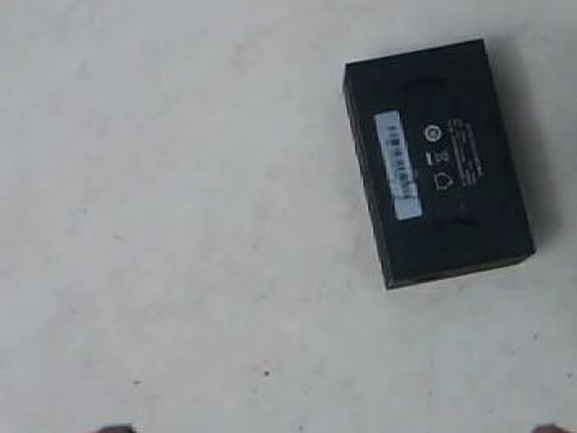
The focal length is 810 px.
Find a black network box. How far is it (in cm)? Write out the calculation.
Position in the image: (444, 196)
Endpoints: (414, 53), (461, 272)
Span in the image = sqrt((461 - 414)**2 + (272 - 53)**2) = 224 px
True span ~ 8.2 cm
Distance from the camera = focal length * true span / span in the image = 810 * 8.2 / 224 = 29.7 cm
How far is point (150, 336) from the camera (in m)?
0.30
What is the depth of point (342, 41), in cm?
32.1
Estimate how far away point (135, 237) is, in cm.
30.5
